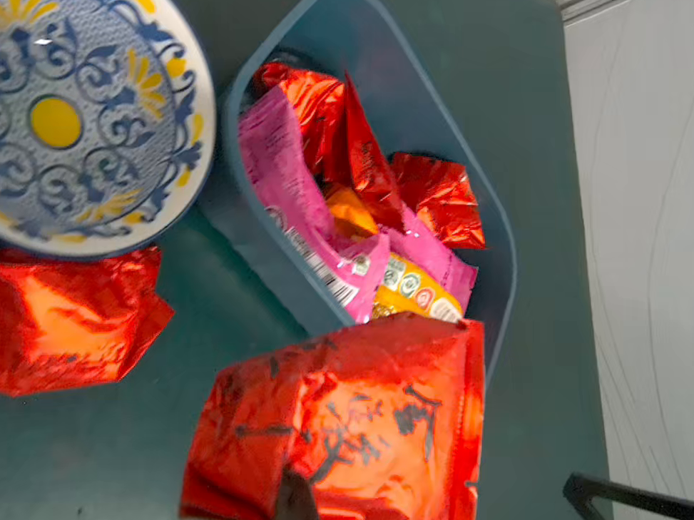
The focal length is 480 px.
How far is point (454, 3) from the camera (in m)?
0.464
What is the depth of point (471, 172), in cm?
32.5
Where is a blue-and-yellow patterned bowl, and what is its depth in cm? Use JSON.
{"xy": [50, 83], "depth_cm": 21.4}
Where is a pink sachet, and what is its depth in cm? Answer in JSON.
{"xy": [349, 265], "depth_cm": 24.2}
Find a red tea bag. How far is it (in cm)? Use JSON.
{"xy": [359, 408], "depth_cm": 9.1}
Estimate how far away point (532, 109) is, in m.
0.548
